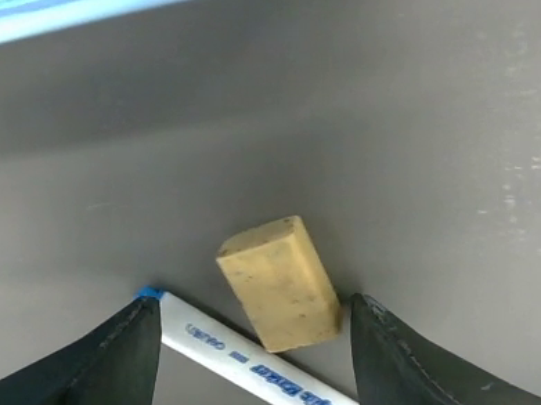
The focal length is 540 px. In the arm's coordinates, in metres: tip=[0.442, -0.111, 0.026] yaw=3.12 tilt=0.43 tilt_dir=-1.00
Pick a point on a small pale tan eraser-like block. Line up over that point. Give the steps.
Small pale tan eraser-like block: pixel (273, 267)
Spot straight below the gripper: (254, 310)
Offset right in the picture ≈ 0.007 m
Offset up in the picture ≈ 0.018 m
Picture right, in the arm's axes = (cos(yaw), sin(yaw)) = (cos(3.12), sin(3.12)) = (-1.000, 0.022)
Picture up, in the arm's axes = (-sin(yaw), cos(yaw)) = (-0.022, -1.000)
Move = offset right · picture right + offset up · picture up = 0.007 · (-1.000, 0.022) + 0.018 · (-0.022, -1.000) = (-0.007, -0.018) m
Goal = tip + move = (0.442, -0.111) + (-0.007, -0.018) = (0.435, -0.129) m
Distance to move = √((-0.007)² + (-0.018)²) = 0.019 m
Already lined up (within 0.02 m)? 0.019 < 0.02, so yes
